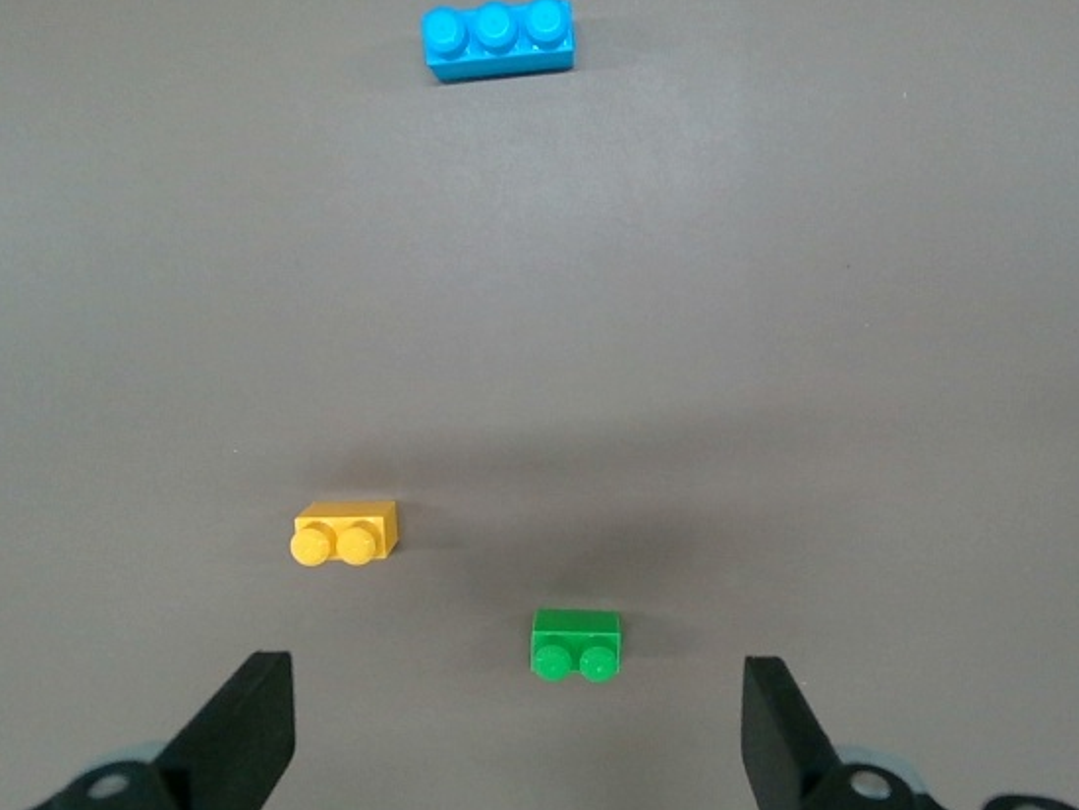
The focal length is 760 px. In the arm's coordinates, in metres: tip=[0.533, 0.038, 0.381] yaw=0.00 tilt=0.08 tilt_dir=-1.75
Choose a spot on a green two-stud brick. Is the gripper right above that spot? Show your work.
Green two-stud brick: at (570, 639)
Going straight down, the gripper lands at: (563, 379)
Offset right in the picture: about 0.003 m
Offset up in the picture: about -0.177 m
Picture right, in the arm's axes = (cos(yaw), sin(yaw)) = (cos(0.00), sin(0.00)) = (1.000, 0.000)
Picture up, in the arm's axes = (-sin(yaw), cos(yaw)) = (0.000, 1.000)
Move = offset right * picture right + offset up * picture up = 0.003 * (1.000, 0.000) + (-0.177) * (0.000, 1.000) = (0.003, -0.177) m
Goal = tip + move = (0.533, 0.038) + (0.003, -0.177) = (0.536, -0.139) m
Distance to move = sqrt(0.003^2 + (-0.177)^2) = 0.177 m
Lined up (within 0.02 m)? 0.177 >= 0.02, so no
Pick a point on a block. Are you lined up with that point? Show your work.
Block: at (500, 40)
Going straight down, the gripper lands at: (563, 379)
Offset right in the picture: about -0.034 m
Offset up in the picture: about 0.221 m
Picture right, in the arm's axes = (cos(yaw), sin(yaw)) = (cos(0.00), sin(0.00)) = (1.000, 0.000)
Picture up, in the arm's axes = (-sin(yaw), cos(yaw)) = (0.000, 1.000)
Move = offset right * picture right + offset up * picture up = -0.034 * (1.000, 0.000) + 0.221 * (0.000, 1.000) = (-0.034, 0.221) m
Goal = tip + move = (0.533, 0.038) + (-0.034, 0.221) = (0.499, 0.259) m
Distance to move = sqrt((-0.034)^2 + 0.221^2) = 0.224 m
Lined up (within 0.02 m)? 0.224 >= 0.02, so no
